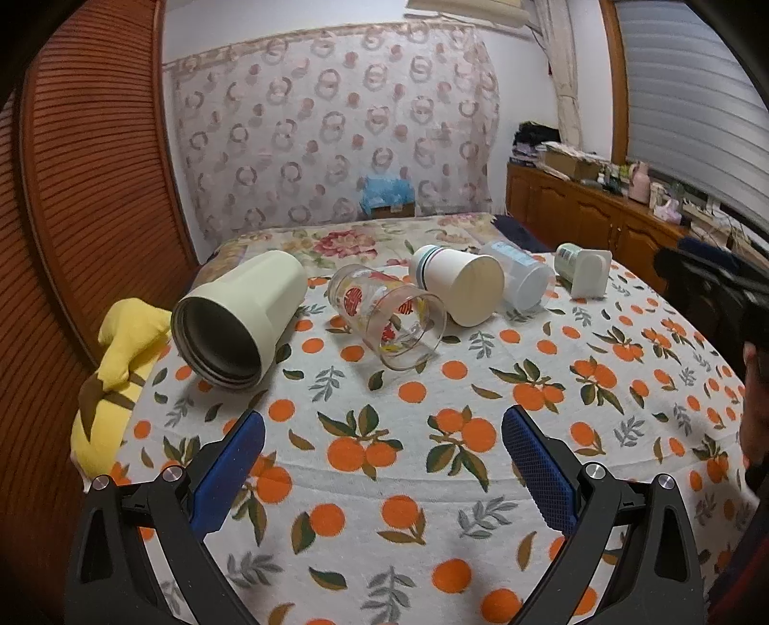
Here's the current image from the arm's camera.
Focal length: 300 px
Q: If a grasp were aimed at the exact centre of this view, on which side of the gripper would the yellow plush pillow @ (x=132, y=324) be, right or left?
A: Left.
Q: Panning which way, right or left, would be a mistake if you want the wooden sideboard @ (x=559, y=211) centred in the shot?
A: Left.
